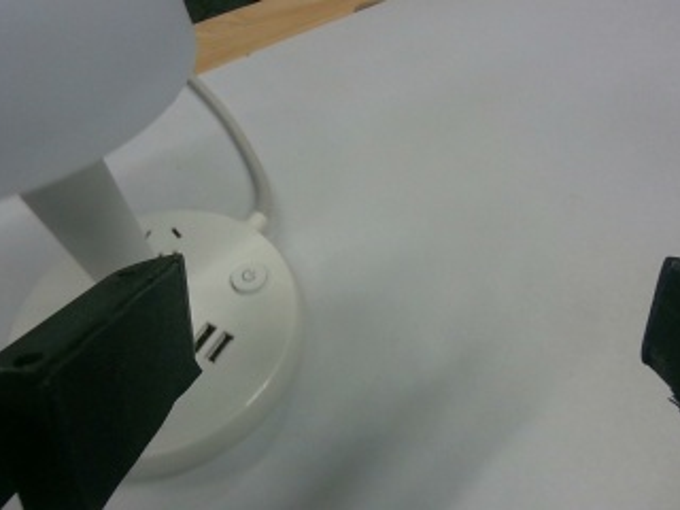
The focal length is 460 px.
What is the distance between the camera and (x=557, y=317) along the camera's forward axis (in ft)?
0.745

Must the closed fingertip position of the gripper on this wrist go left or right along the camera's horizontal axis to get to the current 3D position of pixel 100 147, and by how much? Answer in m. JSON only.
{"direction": "left", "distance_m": 0.061}

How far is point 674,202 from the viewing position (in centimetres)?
27.3

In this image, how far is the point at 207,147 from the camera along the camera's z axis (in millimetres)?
295

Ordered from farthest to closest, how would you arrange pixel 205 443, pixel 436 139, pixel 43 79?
1. pixel 436 139
2. pixel 205 443
3. pixel 43 79

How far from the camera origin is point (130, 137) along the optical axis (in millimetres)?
88

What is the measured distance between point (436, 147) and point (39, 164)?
25.3 cm

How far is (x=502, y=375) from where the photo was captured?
0.210 metres

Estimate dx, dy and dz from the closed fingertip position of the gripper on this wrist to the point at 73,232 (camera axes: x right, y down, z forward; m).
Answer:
(-0.095, -0.013, 0.025)

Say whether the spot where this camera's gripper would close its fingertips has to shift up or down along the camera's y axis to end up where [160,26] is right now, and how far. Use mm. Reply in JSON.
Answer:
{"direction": "up", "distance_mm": 51}

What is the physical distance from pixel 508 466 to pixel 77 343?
18.0cm

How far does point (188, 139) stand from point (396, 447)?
224 millimetres

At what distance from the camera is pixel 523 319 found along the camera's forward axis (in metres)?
0.227

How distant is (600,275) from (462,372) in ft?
0.332

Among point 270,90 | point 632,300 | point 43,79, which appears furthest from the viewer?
point 270,90

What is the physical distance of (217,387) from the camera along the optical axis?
7.00 inches

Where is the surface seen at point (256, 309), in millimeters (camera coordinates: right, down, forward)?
(-35, 23, 197)

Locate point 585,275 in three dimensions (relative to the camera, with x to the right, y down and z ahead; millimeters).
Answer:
(134, 11, 242)

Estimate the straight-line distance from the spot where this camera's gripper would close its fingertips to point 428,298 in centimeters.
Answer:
12.6

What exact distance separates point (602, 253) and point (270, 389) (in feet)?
0.643

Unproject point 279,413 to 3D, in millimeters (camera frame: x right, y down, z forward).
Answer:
(-26, 68, 200)

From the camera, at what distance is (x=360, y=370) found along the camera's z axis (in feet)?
0.694

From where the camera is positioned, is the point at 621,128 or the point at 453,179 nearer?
the point at 453,179

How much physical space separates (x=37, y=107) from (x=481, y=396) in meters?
0.192

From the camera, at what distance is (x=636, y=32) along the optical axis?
38.8 cm

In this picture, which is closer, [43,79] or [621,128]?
[43,79]

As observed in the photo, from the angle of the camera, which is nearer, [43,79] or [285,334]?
[43,79]
